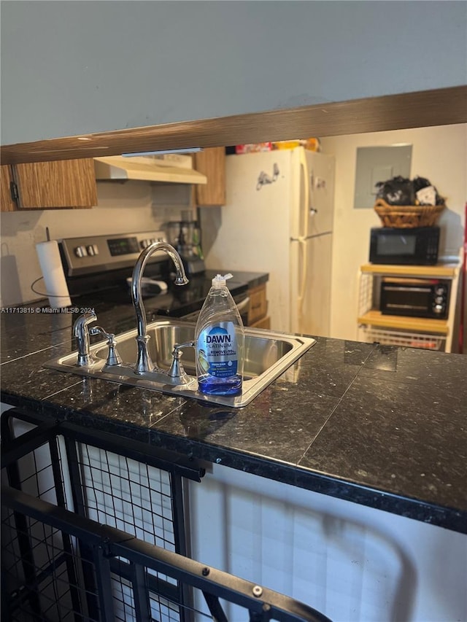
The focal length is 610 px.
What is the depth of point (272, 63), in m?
1.22
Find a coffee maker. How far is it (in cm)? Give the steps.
Location: (187, 243)
Opposite edges: (178, 220), (198, 273)
Span in the image = sqrt((198 - 178)**2 + (273 - 220)**2) = 57 px
Real span ~ 29.1 cm
Distance = focal length * real span / span in the image = 610 * 29.1 / 57 = 311.4 cm
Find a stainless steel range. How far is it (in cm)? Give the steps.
Location: (114, 270)
Opposite edges: (62, 259), (247, 304)
Span in the image = sqrt((247 - 62)**2 + (304 - 259)**2) = 190 px
Real span ~ 82.7 cm
Distance = focal length * real span / span in the image = 610 * 82.7 / 190 = 265.5 cm
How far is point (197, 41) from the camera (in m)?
1.26
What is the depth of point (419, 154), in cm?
344.0
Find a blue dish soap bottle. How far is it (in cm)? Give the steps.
Location: (220, 343)
Opposite edges: (220, 274), (220, 394)
Span in the image = 394 - 274 = 120 px
Real span ~ 30.5 cm
Distance = focal length * real span / span in the image = 610 * 30.5 / 120 = 155.0 cm
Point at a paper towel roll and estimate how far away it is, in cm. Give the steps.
Location: (53, 274)
Opposite edges: (45, 242), (60, 307)
Span in the image = sqrt((60 - 45)**2 + (307 - 242)**2) = 67 px
Real span ~ 25.6 cm
Distance = focal length * real span / span in the image = 610 * 25.6 / 67 = 233.1 cm
